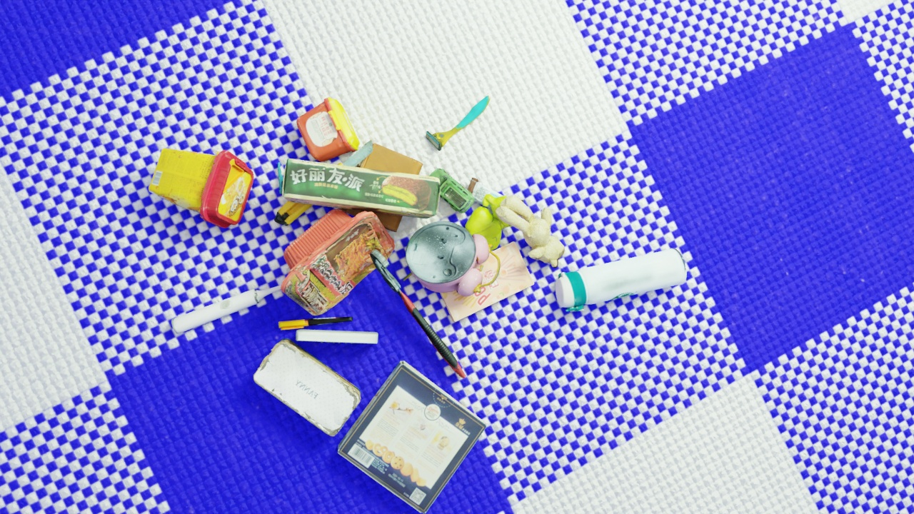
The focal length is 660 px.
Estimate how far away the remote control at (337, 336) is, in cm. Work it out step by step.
Edges: (296, 335), (378, 338)
True size across the line of sight ≈ 13.7 cm
Size in pixels = √((378 - 296)² + (338 - 335)²) = 82 px
Depth = focal length · true size / size in pixels = 660 · 13.7 / 82 = 110.3 cm
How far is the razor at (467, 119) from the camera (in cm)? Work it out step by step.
Edges: (432, 144), (488, 96)
True size across the line of sight ≈ 13.0 cm
Size in pixels = √((488 - 432)² + (144 - 96)²) = 74 px
Depth = focal length · true size / size in pixels = 660 · 13.0 / 74 = 115.9 cm
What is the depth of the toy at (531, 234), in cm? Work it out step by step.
Edges: (504, 198), (557, 265)
True size across the line of sight ≈ 14.7 cm
Size in pixels = √((557 - 504)² + (265 - 198)²) = 85 px
Depth = focal length · true size / size in pixels = 660 · 14.7 / 85 = 114.1 cm
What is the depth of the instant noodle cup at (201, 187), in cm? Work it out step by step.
Edges: (156, 165), (248, 198)
True size across the line of sight ≈ 15.8 cm
Size in pixels = √((248 - 156)² + (198 - 165)²) = 98 px
Depth = focal length · true size / size in pixels = 660 · 15.8 / 98 = 106.4 cm
